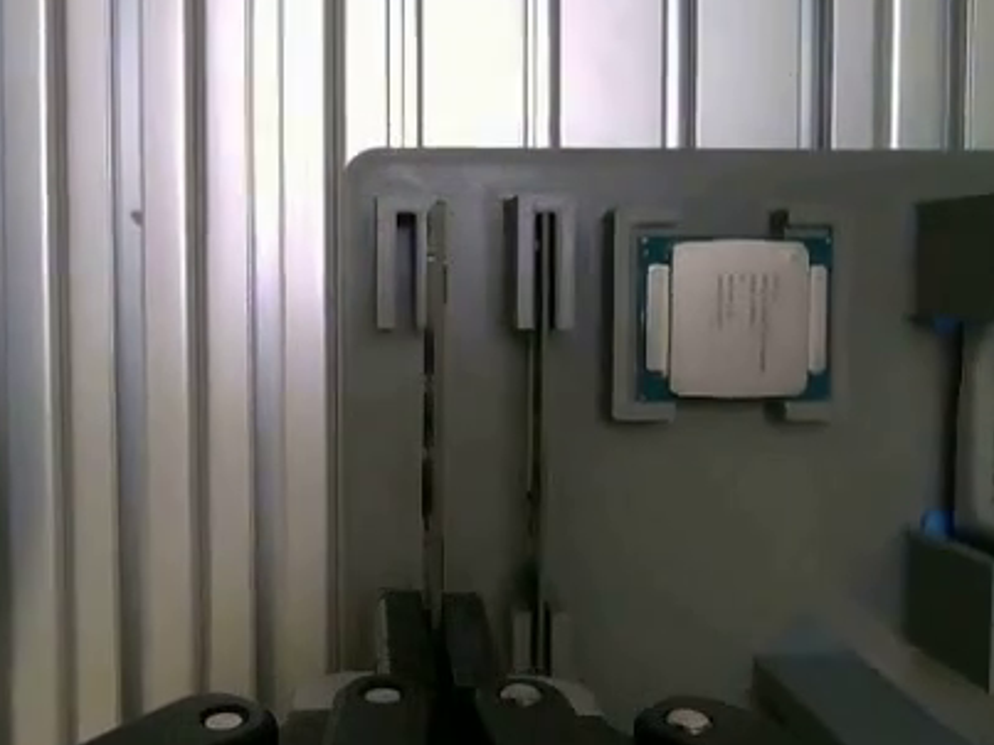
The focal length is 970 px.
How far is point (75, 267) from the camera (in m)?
0.28
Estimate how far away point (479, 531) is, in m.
0.28
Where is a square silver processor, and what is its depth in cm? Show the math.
Location: (738, 307)
Opposite edges: (647, 319), (825, 319)
Span in pixels = 825 - 647 = 178 px
True span ≈ 4.9 cm
Distance from the camera = focal length × true span / span in pixels = 970 × 4.9 / 178 = 26.7 cm
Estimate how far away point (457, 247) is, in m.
0.27
